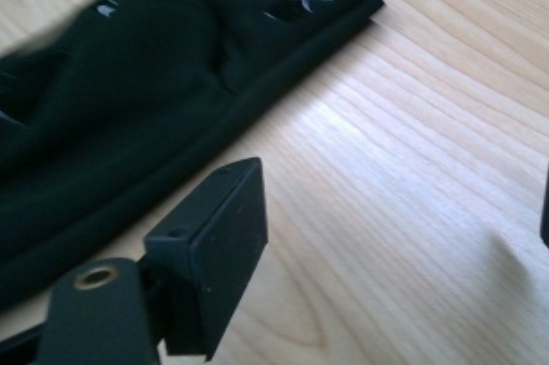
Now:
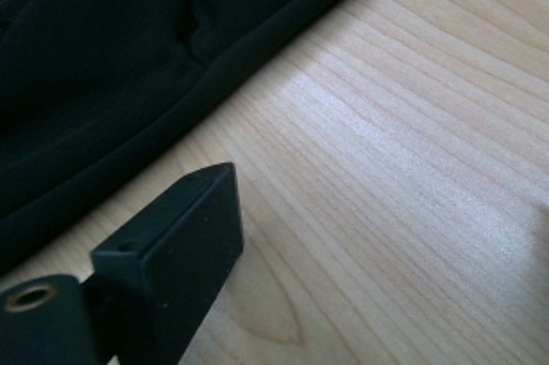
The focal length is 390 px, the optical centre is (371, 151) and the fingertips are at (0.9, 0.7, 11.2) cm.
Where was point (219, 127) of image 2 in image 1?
[247, 150]
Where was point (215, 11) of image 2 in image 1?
[244, 45]
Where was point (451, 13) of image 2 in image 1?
[455, 49]
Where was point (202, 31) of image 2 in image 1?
[234, 63]
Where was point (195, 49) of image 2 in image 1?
[227, 79]
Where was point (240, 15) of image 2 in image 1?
[267, 49]
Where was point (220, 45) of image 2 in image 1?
[249, 76]
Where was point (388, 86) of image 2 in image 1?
[399, 116]
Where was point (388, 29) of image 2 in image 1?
[399, 63]
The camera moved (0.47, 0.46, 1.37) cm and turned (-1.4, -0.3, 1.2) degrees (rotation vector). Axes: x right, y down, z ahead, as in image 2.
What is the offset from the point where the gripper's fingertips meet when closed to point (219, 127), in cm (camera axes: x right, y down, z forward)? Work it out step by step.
In image 1: (247, 150)
Lens distortion: small
With the camera's turn undone = (247, 150) rotated by (1.4, 0.3, -1.2) degrees = (249, 143)
Parallax in x = 249 - 219 = 30 px
Pixels from centre = 249 - 371 = -122 px
Depth = (focal length × move right - pixels from centre × move ahead) / parallax = (390 × 0.47 - (-122) × 1.37) / 30 = (183.3 - (-167.14)) / 30 = 350.44 / 30 = 11.7 cm
Right of the camera = (x - centre x) × depth / focal length = (219 - 371) × 11.7 / 390 = -4.6 cm
Down from the camera = (y - centre y) × depth / focal length = (127 - 151) × 11.7 / 390 = -0.7 cm
Offset = (right, down, depth) - fingertips = (-4.6, -0.7, 11.7) - (0.9, 0.7, 11.2) = (-5.5, -1.4, 0.5) cm
If I closed now, would that point be between the fingertips? no
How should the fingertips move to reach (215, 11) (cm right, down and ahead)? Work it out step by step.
In image 1: (244, 45)
Lens distortion: small
With the camera's turn undone = (244, 45) rotated by (1.4, 0.3, -1.2) degrees = (243, 38)
Parallax in x = 243 - 215 = 28 px
Pixels from centre = 243 - 371 = -128 px
Depth = (focal length × move right - pixels from centre × move ahead) / parallax = (390 × 0.47 - (-128) × 1.37) / 28 = (183.3 - (-175.36)) / 28 = 358.66 / 28 = 12.8 cm
Right of the camera = (x - centre x) × depth / focal length = (215 - 371) × 12.8 / 390 = -5.1 cm
Down from the camera = (y - centre y) × depth / focal length = (11 - 151) × 12.8 / 390 = -4.6 cm
Offset = (right, down, depth) - fingertips = (-5.1, -4.6, 12.8) - (0.9, 0.7, 11.2) = (-6.0, -5.3, 1.6) cm
If I closed now, would that point be between the fingertips? no
